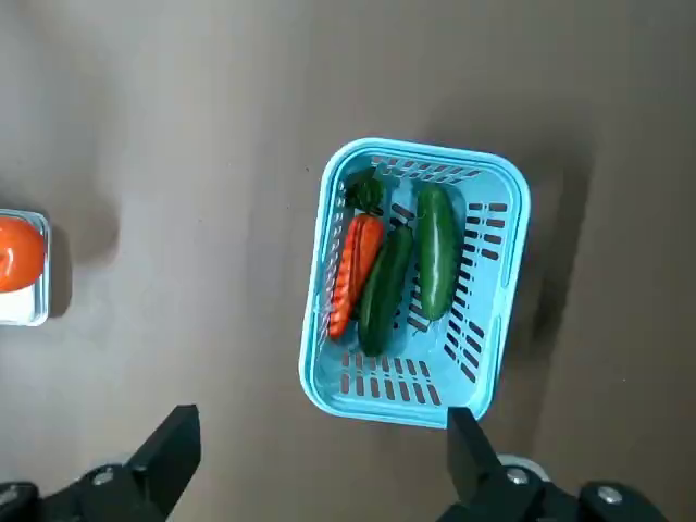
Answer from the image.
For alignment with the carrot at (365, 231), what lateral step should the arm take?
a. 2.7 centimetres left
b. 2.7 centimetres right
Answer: b
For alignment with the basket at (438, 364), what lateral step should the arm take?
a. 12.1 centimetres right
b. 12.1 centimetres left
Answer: a
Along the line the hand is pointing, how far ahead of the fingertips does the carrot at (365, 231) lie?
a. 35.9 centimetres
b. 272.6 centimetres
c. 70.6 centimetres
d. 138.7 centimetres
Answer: a
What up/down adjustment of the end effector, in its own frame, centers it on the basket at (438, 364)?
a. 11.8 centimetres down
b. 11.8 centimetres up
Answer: a
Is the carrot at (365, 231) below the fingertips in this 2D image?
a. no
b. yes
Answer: a
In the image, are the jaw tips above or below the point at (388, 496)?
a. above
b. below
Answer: a
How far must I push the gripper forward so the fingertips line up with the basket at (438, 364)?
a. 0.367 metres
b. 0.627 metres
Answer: a
